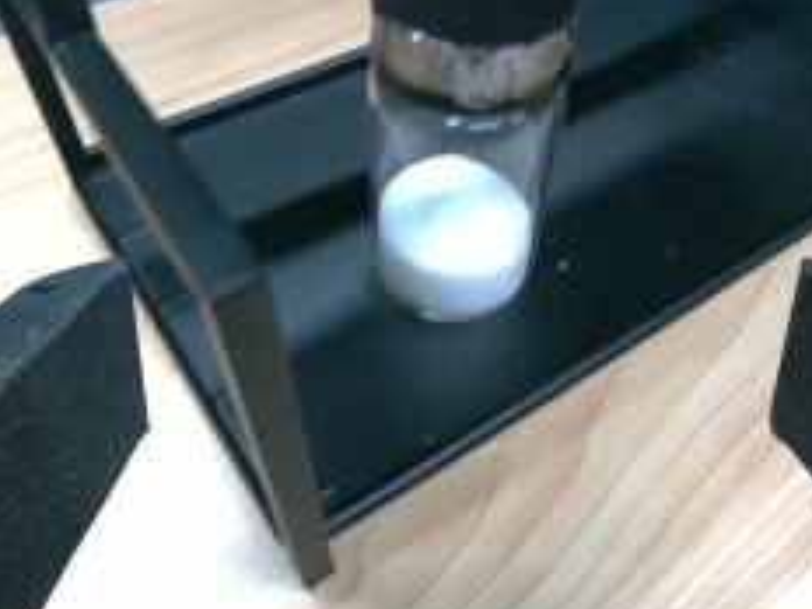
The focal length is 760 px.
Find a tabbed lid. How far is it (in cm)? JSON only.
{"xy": [474, 5], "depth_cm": 19.4}
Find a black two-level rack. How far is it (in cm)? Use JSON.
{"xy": [768, 92], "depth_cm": 34.7}
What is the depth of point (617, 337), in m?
0.257
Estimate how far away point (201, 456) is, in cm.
24.8
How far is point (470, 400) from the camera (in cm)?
24.5
